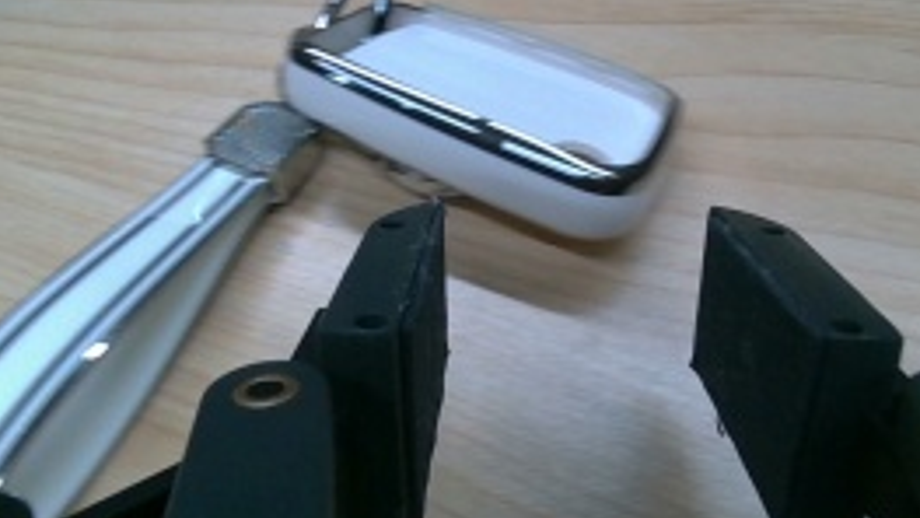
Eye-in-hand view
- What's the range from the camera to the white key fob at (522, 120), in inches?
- Approximately 5.0 in
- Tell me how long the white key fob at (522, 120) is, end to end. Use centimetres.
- Approximately 6.8 cm
